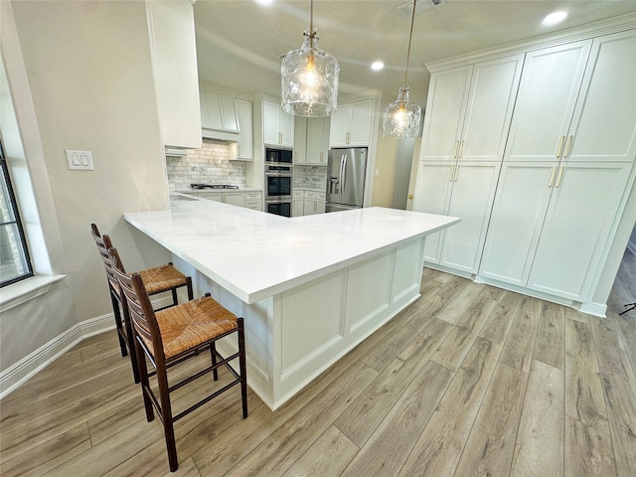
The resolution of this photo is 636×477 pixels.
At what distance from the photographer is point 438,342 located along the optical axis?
75.5 inches

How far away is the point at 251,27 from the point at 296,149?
290 centimetres

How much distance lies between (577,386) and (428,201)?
86.2 inches

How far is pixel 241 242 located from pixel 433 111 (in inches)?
117

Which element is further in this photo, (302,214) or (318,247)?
(302,214)

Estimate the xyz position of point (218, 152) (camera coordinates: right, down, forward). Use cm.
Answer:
(-177, -152, 450)

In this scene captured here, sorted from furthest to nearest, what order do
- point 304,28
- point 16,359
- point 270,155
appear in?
1. point 270,155
2. point 304,28
3. point 16,359

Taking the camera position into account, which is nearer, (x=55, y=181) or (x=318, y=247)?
(x=318, y=247)

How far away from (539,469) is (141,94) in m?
3.07

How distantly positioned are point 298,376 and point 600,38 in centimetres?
349

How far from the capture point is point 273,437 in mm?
1182

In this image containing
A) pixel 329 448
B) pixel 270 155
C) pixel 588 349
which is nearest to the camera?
pixel 329 448

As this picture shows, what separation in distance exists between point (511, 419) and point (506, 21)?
9.63 ft

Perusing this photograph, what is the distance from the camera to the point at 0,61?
1.30m

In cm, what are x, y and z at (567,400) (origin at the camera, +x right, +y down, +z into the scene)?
(142, 92, 144)

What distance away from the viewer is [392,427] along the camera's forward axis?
126 centimetres

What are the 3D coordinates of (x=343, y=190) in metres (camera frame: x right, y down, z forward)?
(0.45, -0.86, 4.51)

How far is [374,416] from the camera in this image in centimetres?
131

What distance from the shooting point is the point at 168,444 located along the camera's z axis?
100 centimetres

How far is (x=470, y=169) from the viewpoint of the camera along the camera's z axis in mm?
2891

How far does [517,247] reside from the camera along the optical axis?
270cm

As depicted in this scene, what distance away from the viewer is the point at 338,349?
1665 mm

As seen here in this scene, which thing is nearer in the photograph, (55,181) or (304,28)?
(55,181)
